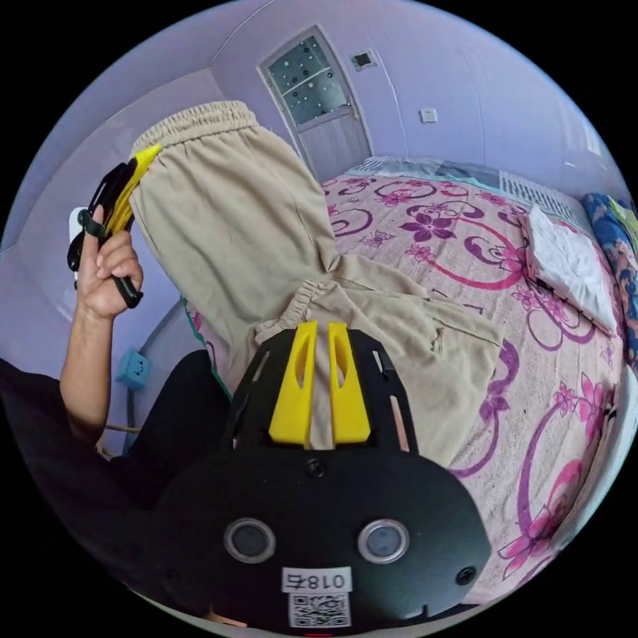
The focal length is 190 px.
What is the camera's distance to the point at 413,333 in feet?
0.807

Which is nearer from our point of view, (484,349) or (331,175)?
(484,349)

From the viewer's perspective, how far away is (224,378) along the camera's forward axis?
38.8 centimetres

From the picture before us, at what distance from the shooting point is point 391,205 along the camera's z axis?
0.547 m

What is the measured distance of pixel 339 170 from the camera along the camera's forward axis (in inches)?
58.60

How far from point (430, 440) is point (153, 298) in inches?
116.41

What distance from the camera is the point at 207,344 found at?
1.494ft

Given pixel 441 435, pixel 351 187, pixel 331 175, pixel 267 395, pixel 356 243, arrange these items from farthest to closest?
pixel 331 175 > pixel 351 187 > pixel 356 243 > pixel 441 435 > pixel 267 395

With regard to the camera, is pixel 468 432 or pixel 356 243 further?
pixel 356 243

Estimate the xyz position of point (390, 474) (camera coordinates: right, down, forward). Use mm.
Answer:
(20, 43, 42)

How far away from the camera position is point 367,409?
0.067 metres

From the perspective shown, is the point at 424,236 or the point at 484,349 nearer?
the point at 484,349

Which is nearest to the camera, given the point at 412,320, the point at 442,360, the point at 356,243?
the point at 442,360

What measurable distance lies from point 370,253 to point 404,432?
1.478ft

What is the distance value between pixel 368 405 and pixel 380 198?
77.0cm

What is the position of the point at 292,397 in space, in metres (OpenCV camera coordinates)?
(-0.012, 0.029, 0.072)

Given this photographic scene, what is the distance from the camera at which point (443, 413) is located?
17.7 cm

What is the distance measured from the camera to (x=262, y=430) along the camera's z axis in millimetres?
60

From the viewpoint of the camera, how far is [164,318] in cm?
209.4

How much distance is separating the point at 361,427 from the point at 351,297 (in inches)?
9.99

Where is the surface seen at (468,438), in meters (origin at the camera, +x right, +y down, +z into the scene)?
(0.188, 0.145, 0.168)

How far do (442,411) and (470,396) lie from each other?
44 mm

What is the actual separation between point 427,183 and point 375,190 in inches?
9.55
